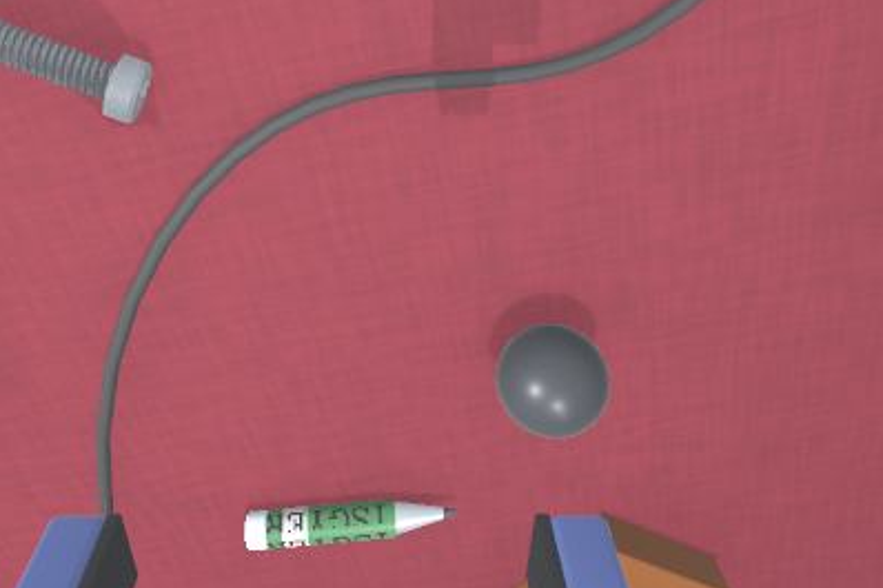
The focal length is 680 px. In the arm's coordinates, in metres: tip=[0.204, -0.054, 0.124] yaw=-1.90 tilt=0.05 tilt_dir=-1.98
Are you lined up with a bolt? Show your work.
Bolt: pixel (3, 43)
Spot straight below the gripper: (338, 201)
Offset right in the picture: about -0.089 m
Offset up in the picture: about 0.059 m
Picture right, in the arm's axes = (cos(yaw), sin(yaw)) = (cos(-1.90), sin(-1.90)) = (-0.323, -0.946)
Picture up, in the arm's axes = (-sin(yaw), cos(yaw)) = (0.946, -0.323)
Move = offset right * picture right + offset up * picture up = -0.089 * (-0.323, -0.946) + 0.059 * (0.946, -0.323) = (0.085, 0.065) m
Target = tip + move = (0.204, -0.054) + (0.085, 0.065) = (0.289, 0.011) m
Distance to move = sqrt(0.085^2 + 0.065^2) = 0.107 m
Lined up (within 0.02 m)? 0.107 >= 0.02, so no
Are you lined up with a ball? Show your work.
Ball: pixel (553, 380)
Spot straight below the gripper: (338, 201)
Offset right in the picture: about 0.069 m
Offset up in the picture: about -0.051 m
Picture right, in the arm's axes = (cos(yaw), sin(yaw)) = (cos(-1.90), sin(-1.90)) = (-0.323, -0.946)
Picture up, in the arm's axes = (-sin(yaw), cos(yaw)) = (0.946, -0.323)
Move = offset right * picture right + offset up * picture up = 0.069 * (-0.323, -0.946) + (-0.051) * (0.946, -0.323) = (-0.071, -0.049) m
Target = tip + move = (0.204, -0.054) + (-0.071, -0.049) = (0.133, -0.103) m
Distance to move = sqrt((-0.071)^2 + (-0.049)^2) = 0.086 m
Lined up (within 0.02 m)? 0.086 >= 0.02, so no
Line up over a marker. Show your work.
Marker: pixel (338, 522)
Spot straight below the gripper: (338, 201)
Offset right in the picture: about -0.006 m
Offset up in the picture: about -0.148 m
Picture right, in the arm's axes = (cos(yaw), sin(yaw)) = (cos(-1.90), sin(-1.90)) = (-0.323, -0.946)
Picture up, in the arm's axes = (-sin(yaw), cos(yaw)) = (0.946, -0.323)
Move = offset right * picture right + offset up * picture up = -0.006 * (-0.323, -0.946) + (-0.148) * (0.946, -0.323) = (-0.138, 0.053) m
Target = tip + move = (0.204, -0.054) + (-0.138, 0.053) = (0.066, -0.001) m
Distance to move = sqrt((-0.138)^2 + 0.053^2) = 0.148 m
Lined up before moving (within 0.02 m)? 0.148 >= 0.02, so no
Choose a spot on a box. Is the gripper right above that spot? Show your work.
Box: pixel (653, 580)
Spot straight below the gripper: (338, 201)
Offset right in the picture: about 0.133 m
Offset up in the picture: about -0.185 m
Picture right, in the arm's axes = (cos(yaw), sin(yaw)) = (cos(-1.90), sin(-1.90)) = (-0.323, -0.946)
Picture up, in the arm's axes = (-sin(yaw), cos(yaw)) = (0.946, -0.323)
Move = offset right * picture right + offset up * picture up = 0.133 * (-0.323, -0.946) + (-0.185) * (0.946, -0.323) = (-0.218, -0.066) m
Target = tip + move = (0.204, -0.054) + (-0.218, -0.066) = (-0.014, -0.120) m
Distance to move = sqrt((-0.218)^2 + (-0.066)^2) = 0.228 m
Lined up (within 0.02 m)? 0.228 >= 0.02, so no
